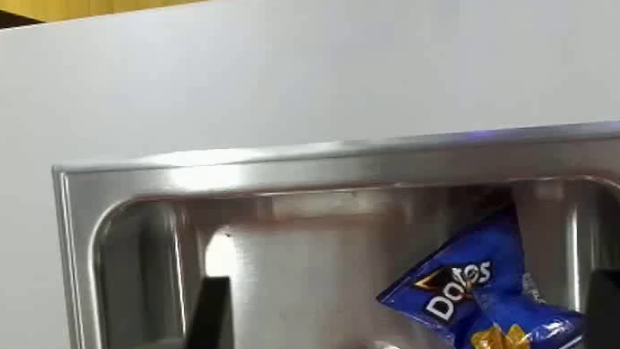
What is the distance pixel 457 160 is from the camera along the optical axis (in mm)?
462

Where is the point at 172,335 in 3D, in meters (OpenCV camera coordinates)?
(-0.130, 0.152, 0.606)

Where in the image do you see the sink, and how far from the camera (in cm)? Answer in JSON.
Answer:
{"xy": [379, 152], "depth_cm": 47.5}

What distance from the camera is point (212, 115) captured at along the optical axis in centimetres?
50.9

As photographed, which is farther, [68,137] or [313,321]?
[313,321]

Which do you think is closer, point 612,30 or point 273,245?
point 612,30

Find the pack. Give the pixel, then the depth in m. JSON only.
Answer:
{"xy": [473, 302], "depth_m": 0.528}

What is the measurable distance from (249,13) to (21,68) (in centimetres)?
20.4

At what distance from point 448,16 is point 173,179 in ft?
0.771

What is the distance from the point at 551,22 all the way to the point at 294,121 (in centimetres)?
18.6

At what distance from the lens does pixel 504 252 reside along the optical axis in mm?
529

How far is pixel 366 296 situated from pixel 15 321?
313 mm

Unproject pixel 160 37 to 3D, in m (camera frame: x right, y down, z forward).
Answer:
(-0.116, -0.106, 0.515)

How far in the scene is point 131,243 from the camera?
576 mm

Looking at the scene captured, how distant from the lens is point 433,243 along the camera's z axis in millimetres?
577

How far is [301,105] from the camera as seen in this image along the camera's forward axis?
1.614ft

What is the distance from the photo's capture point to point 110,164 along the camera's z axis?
20.69 inches

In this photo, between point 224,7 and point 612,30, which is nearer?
point 612,30

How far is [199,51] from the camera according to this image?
50.8cm
